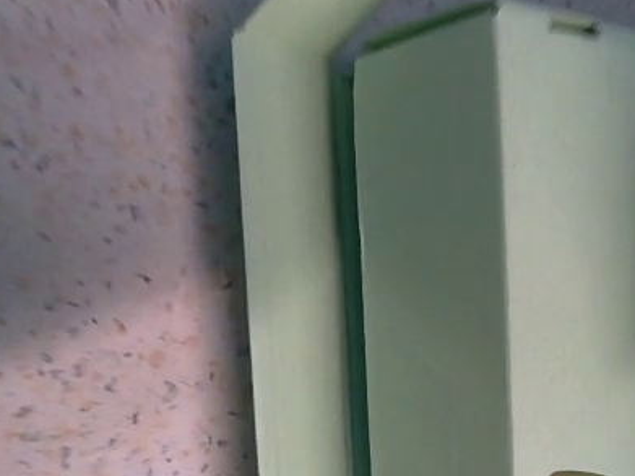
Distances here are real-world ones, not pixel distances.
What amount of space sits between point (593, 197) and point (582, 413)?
0.050 metres

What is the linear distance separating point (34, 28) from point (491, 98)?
97 mm

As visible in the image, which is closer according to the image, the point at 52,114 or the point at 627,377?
the point at 52,114

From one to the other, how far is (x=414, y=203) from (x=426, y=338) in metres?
0.031

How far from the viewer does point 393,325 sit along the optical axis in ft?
0.513

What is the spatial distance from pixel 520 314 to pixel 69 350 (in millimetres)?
97

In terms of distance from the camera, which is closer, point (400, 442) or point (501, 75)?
point (501, 75)

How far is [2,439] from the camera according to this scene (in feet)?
0.404

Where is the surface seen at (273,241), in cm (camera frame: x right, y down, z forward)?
(-1.1, 0.1, 15.9)

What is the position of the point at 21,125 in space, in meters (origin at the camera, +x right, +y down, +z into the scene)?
(-0.062, -0.024, 0.128)

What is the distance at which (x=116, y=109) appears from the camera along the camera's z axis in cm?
14.0

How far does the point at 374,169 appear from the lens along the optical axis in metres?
0.157

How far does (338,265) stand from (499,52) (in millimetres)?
65

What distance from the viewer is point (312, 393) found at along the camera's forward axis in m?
0.167

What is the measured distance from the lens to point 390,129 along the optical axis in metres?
0.153

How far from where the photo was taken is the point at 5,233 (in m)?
0.125

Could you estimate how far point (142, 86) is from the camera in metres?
0.143

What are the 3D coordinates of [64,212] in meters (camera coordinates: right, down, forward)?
(-0.055, -0.006, 0.132)

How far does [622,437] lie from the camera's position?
0.537ft
